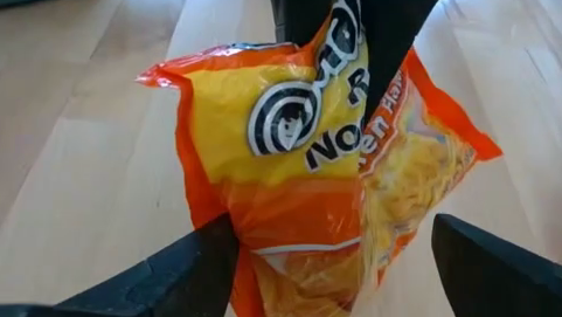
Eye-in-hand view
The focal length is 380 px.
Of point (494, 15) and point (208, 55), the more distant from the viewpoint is point (494, 15).
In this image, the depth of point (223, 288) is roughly 9.2 centimetres.
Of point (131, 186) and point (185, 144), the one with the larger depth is point (131, 186).
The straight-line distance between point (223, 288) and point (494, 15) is 39.8 centimetres.
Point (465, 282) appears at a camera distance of 8.6 centimetres.
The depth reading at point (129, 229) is 19.3 centimetres.
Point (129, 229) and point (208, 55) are 12.8 centimetres apart.
